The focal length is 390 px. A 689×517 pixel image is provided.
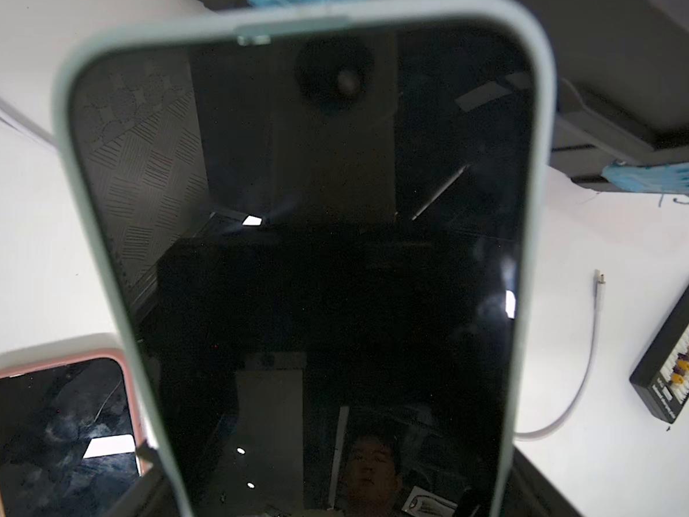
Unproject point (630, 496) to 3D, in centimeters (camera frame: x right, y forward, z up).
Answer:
(31.3, 43.2, -24.2)

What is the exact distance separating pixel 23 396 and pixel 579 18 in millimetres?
320

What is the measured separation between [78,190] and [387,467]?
0.081 meters

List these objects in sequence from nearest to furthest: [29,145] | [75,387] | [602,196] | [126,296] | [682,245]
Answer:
[126,296]
[29,145]
[75,387]
[602,196]
[682,245]

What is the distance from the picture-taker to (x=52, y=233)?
213 mm

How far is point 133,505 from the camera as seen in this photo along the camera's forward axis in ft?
0.247

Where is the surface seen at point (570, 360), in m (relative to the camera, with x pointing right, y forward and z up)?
(0.213, 0.369, -0.089)

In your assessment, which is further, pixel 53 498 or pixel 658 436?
pixel 658 436

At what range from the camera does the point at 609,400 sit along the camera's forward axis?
397 mm

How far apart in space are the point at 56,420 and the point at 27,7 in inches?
8.33

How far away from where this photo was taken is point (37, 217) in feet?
0.690

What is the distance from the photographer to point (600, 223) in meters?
0.362

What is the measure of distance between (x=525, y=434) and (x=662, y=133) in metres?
0.267

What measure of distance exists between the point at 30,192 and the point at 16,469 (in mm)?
147

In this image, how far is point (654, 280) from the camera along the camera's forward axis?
39.8cm

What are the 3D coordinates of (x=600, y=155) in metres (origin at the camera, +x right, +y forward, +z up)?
(0.160, 0.240, 0.061)

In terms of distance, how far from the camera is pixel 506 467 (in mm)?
85

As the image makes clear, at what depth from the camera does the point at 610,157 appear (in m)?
0.239

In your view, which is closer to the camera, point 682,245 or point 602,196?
point 602,196

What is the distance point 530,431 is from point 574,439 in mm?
61

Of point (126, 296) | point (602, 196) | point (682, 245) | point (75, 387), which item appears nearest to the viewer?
point (126, 296)

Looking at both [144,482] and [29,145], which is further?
[29,145]

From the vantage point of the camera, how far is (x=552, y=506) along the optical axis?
0.074 m
